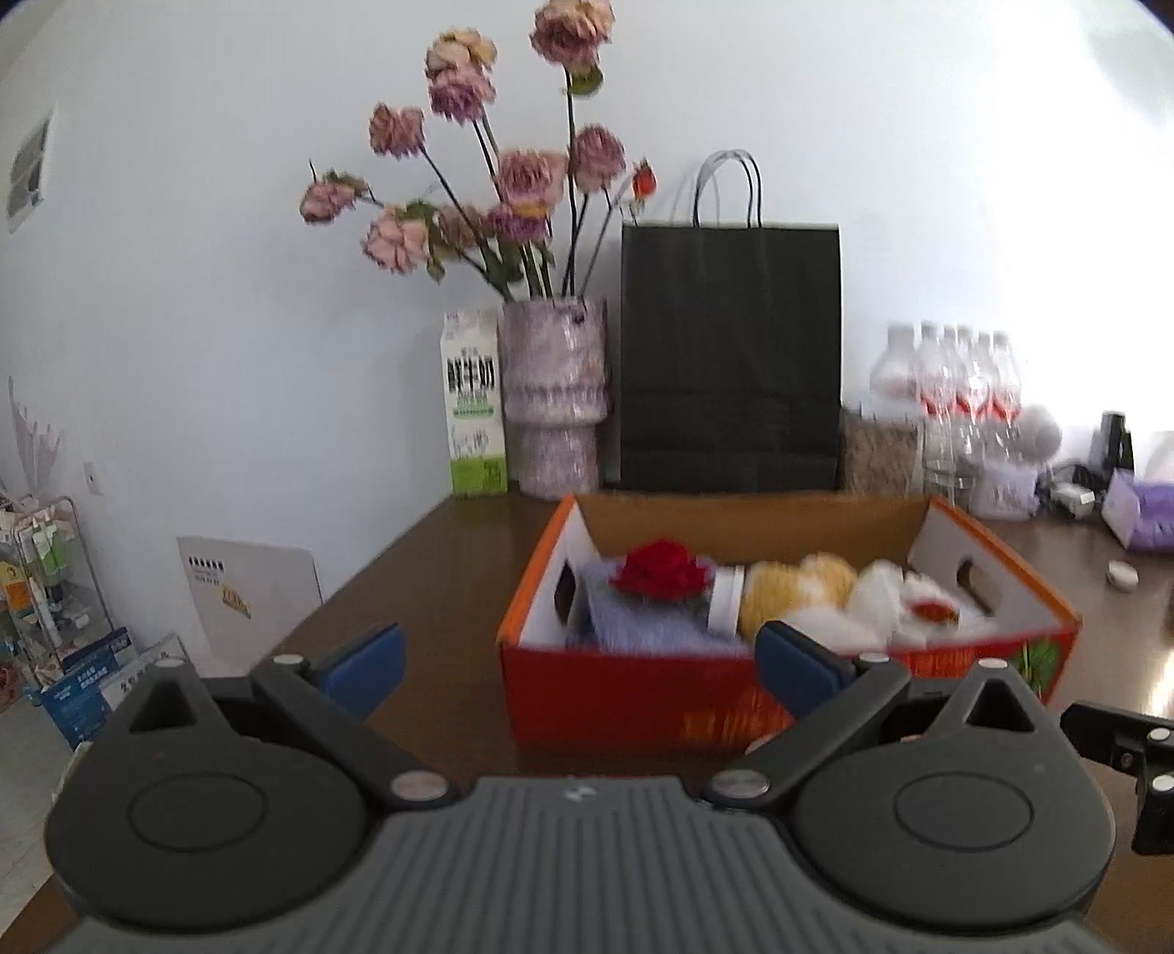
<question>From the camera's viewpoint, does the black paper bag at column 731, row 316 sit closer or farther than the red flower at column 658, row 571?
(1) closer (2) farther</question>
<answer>(2)</answer>
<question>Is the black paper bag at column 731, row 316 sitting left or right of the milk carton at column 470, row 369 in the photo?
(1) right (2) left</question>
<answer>(1)</answer>
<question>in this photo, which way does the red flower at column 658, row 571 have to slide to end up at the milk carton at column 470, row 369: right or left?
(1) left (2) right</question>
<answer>(1)</answer>
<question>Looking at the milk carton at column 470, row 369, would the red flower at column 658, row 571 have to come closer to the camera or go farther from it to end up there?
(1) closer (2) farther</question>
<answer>(2)</answer>
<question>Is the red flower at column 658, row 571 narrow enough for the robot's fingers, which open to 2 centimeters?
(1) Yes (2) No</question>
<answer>(2)</answer>
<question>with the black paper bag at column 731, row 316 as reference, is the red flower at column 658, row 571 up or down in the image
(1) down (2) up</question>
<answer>(1)</answer>
